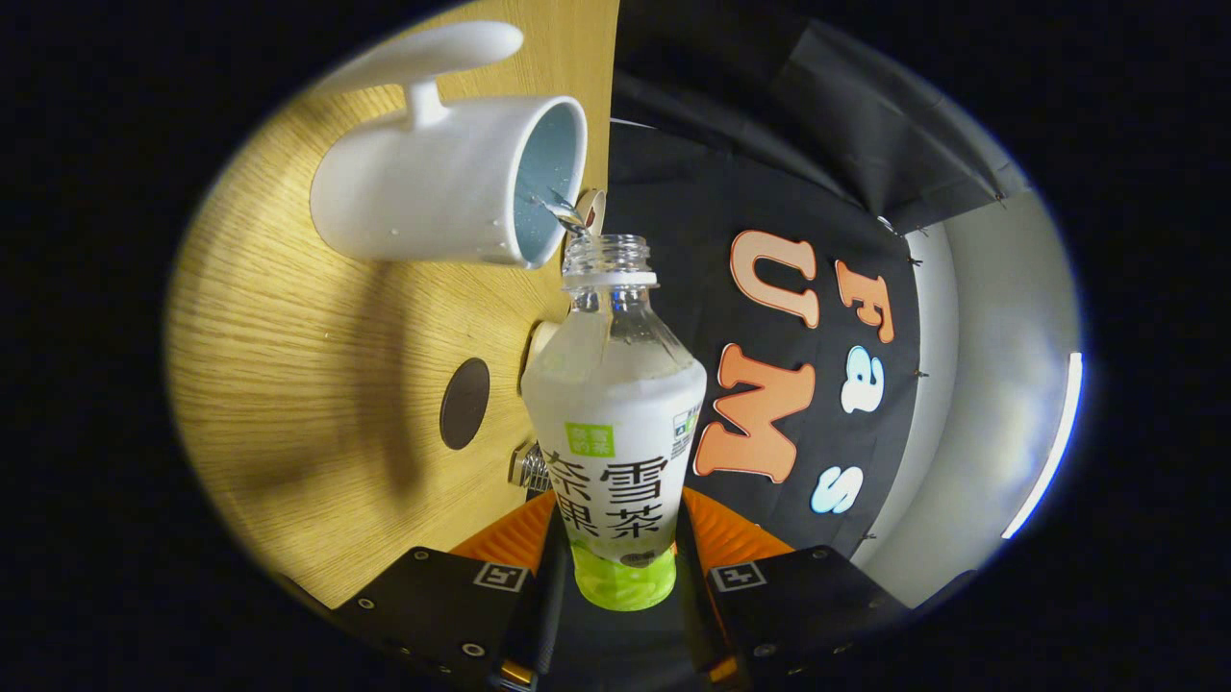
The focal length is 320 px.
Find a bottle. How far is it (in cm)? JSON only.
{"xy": [613, 381], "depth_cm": 7.8}
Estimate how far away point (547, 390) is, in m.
0.081
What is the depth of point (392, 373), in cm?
16.5
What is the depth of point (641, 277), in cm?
8.8
